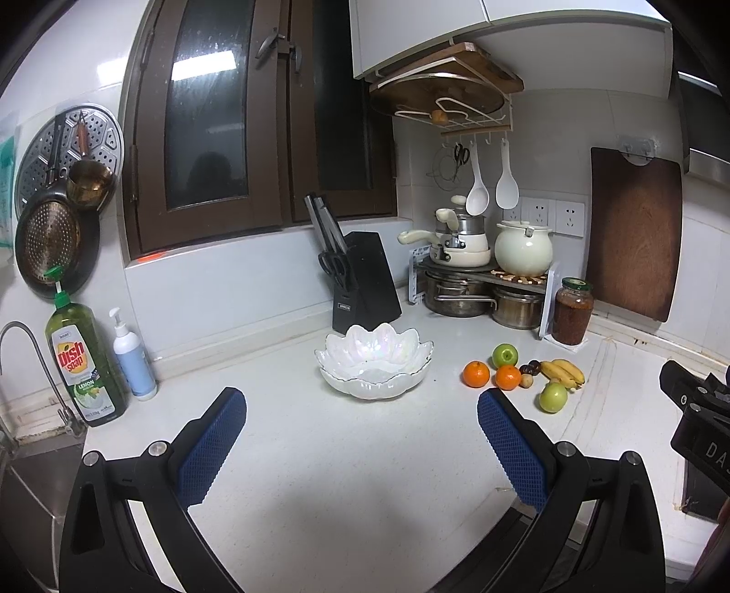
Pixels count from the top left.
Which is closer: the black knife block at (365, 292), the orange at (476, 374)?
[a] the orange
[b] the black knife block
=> a
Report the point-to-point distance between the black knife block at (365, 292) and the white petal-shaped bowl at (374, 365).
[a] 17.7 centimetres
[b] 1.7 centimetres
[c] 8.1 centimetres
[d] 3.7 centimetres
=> a
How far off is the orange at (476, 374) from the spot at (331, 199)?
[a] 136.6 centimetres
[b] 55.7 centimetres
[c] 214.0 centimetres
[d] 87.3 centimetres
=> b
